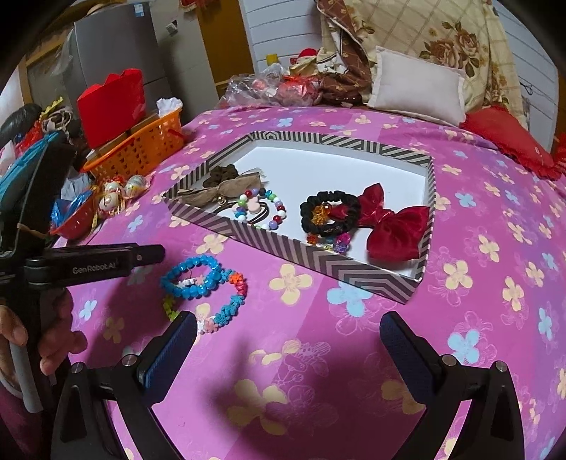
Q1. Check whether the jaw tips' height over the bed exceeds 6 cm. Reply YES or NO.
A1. NO

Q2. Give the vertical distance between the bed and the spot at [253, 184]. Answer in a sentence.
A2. Relative to the bed, the height of the spot at [253, 184] is 1.6 cm.

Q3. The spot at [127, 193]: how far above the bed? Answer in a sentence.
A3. Measured up from the bed, the spot at [127, 193] is at 2.4 cm.

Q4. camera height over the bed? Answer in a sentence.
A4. The camera is 16.2 cm above the bed.

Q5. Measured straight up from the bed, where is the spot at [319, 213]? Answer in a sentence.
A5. The spot at [319, 213] is 1.7 cm above the bed.

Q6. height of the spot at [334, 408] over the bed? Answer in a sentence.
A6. Measured up from the bed, the spot at [334, 408] is at 0.0 cm.

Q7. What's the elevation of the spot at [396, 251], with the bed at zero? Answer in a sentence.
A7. Relative to the bed, the height of the spot at [396, 251] is 2.6 cm.

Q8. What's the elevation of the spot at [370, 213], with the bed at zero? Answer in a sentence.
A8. Measured up from the bed, the spot at [370, 213] is at 1.9 cm.

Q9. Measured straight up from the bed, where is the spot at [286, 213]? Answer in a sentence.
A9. The spot at [286, 213] is 0.0 cm above the bed.

